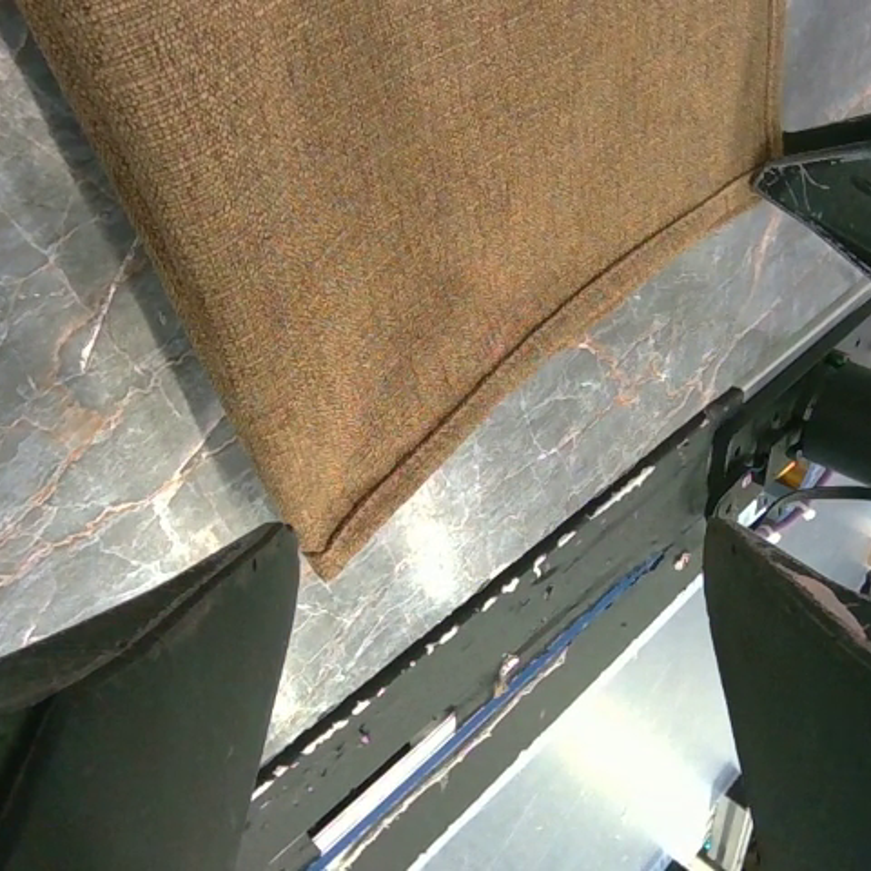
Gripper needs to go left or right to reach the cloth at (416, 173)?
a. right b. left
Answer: b. left
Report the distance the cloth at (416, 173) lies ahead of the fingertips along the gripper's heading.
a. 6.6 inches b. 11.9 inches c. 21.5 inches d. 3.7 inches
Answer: d. 3.7 inches
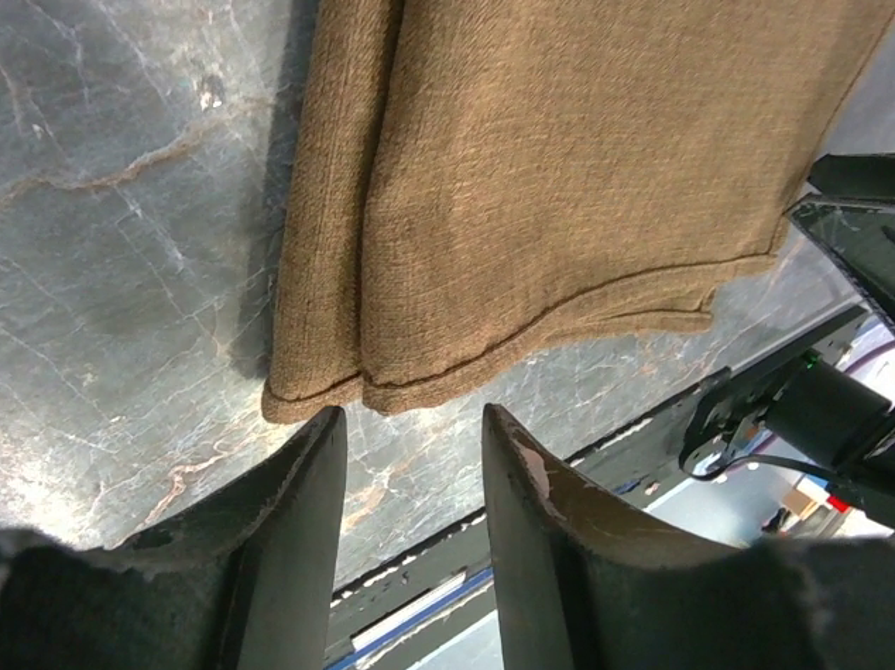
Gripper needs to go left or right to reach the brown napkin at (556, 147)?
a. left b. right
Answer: b. right
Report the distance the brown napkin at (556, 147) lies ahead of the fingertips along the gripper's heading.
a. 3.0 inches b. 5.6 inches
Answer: a. 3.0 inches
